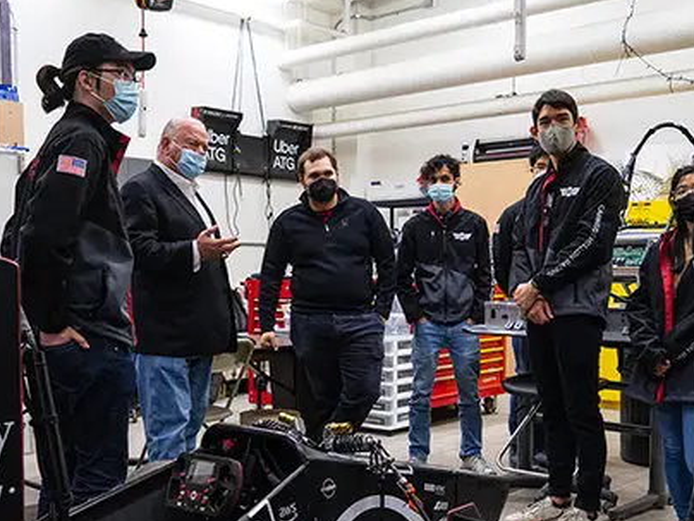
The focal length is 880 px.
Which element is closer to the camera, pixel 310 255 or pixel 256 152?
pixel 310 255

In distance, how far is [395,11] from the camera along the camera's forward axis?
10.7 metres

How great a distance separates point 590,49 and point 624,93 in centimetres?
70

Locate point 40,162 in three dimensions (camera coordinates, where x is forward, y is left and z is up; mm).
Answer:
(2365, 846, 271)

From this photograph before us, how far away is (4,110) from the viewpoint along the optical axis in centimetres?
496

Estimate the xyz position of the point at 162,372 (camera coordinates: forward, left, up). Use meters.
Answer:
(3.14, 0.67, -0.41)

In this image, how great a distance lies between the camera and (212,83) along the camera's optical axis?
31.3ft

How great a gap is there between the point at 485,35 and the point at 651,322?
664cm

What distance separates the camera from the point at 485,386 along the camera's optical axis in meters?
6.85

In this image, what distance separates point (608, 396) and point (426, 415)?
336 cm

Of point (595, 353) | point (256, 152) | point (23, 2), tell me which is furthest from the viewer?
point (256, 152)

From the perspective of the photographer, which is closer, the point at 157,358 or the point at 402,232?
the point at 157,358

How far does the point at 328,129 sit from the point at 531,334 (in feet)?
23.6

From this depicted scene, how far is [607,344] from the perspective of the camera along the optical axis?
4.00 meters

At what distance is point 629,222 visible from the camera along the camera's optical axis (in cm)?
586

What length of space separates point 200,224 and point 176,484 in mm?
1355

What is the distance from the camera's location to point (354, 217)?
13.7 feet

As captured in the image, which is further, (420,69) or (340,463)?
(420,69)

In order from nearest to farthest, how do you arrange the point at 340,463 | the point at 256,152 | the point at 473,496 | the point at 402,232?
1. the point at 340,463
2. the point at 473,496
3. the point at 402,232
4. the point at 256,152

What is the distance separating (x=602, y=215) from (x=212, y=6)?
6.93 meters

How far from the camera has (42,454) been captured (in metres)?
1.51

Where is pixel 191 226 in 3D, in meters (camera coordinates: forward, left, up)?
(3.28, 0.59, 0.13)

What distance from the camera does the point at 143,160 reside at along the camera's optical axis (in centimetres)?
849
